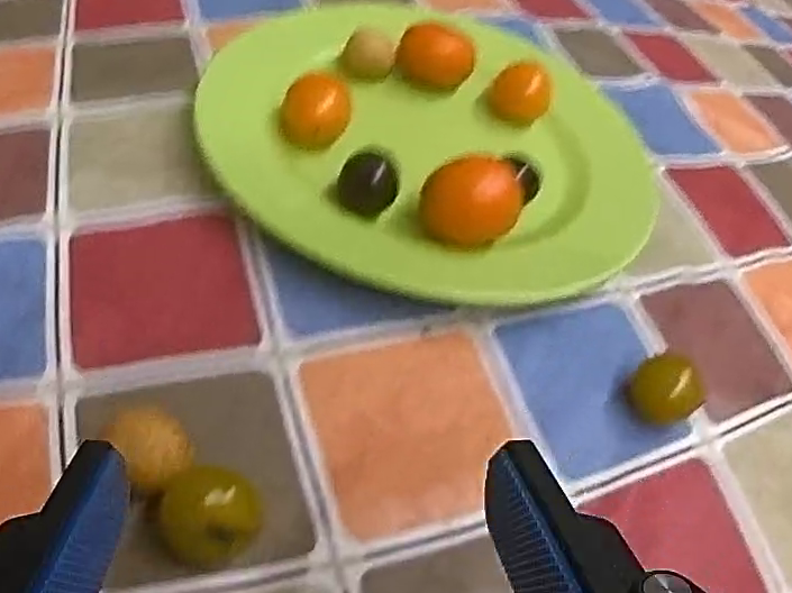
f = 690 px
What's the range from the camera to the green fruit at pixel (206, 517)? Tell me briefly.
About 17.4 cm.
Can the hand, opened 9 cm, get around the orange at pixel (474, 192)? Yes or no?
yes
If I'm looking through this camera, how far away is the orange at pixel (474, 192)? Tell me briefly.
Roughly 25.5 cm.
